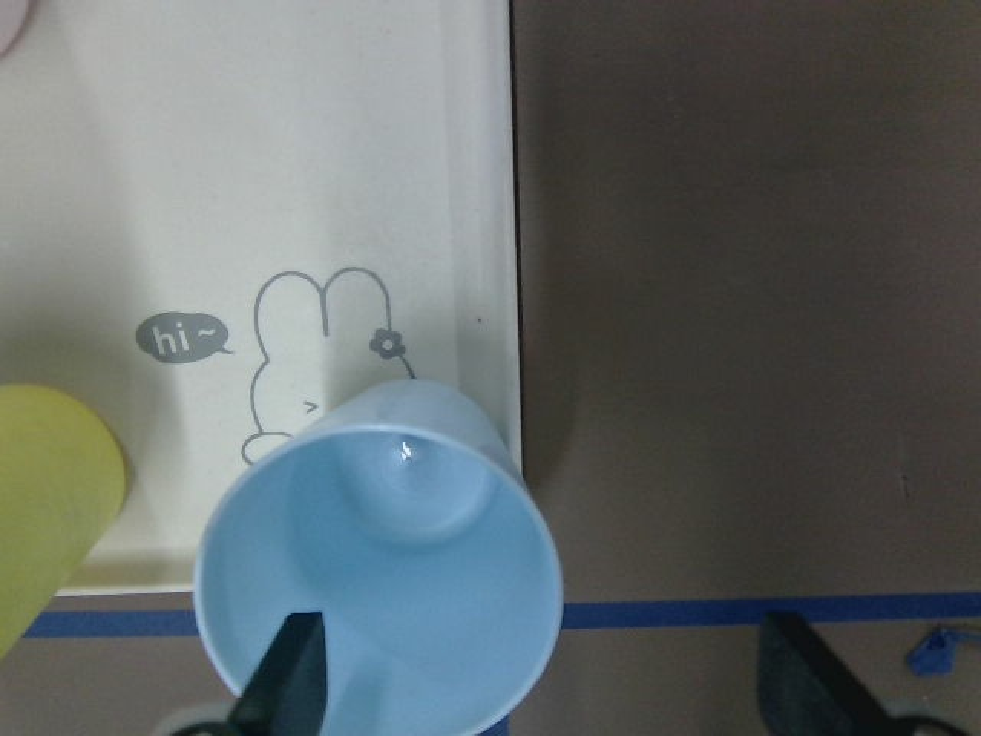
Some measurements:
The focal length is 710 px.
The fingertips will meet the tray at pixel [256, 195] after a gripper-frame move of 8.4 cm to the left, 10.3 cm up and 6.2 cm forward.
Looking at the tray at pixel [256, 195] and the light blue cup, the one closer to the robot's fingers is the light blue cup.
